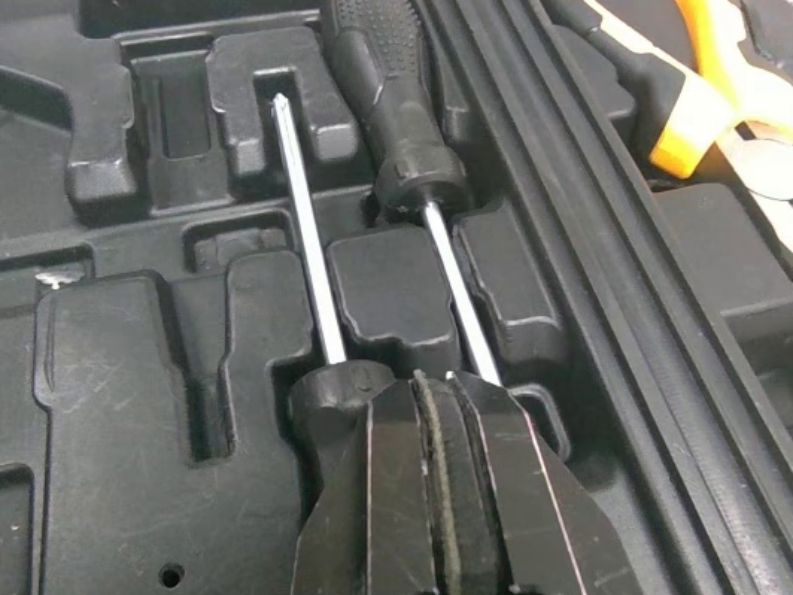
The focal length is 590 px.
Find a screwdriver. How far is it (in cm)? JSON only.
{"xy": [374, 43], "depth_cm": 13.6}
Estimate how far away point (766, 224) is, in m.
0.120
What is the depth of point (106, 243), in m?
0.127
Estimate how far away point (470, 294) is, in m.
0.114
